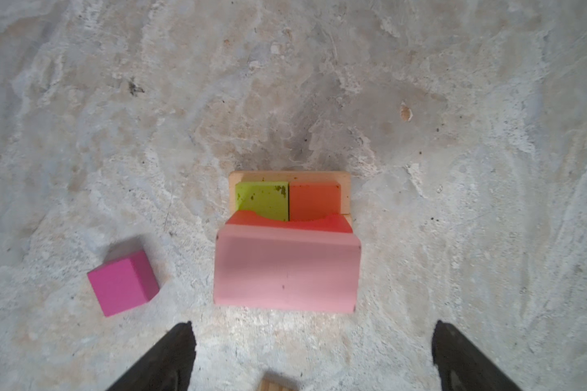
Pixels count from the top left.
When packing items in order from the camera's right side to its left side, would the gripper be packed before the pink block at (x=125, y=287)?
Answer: yes
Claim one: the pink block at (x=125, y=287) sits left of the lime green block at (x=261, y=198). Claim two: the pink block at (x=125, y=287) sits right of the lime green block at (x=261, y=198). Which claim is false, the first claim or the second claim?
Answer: the second claim
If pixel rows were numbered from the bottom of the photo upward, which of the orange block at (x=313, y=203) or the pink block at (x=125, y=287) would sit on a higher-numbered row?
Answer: the orange block
